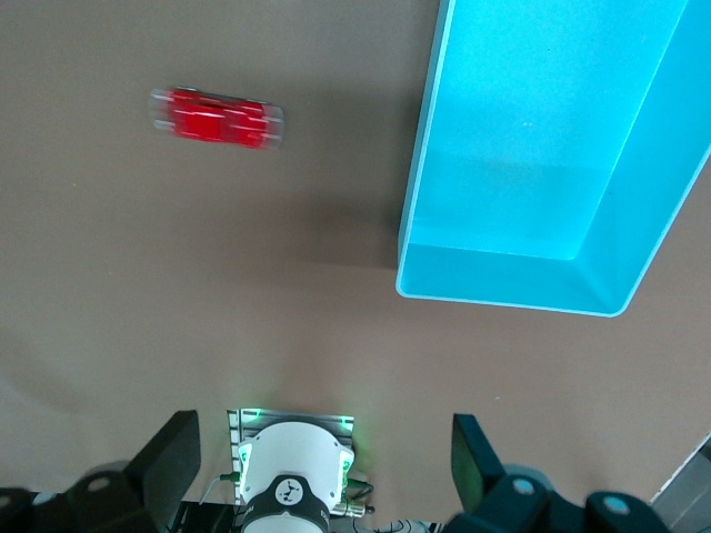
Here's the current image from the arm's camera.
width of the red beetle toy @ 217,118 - 4.7 centimeters
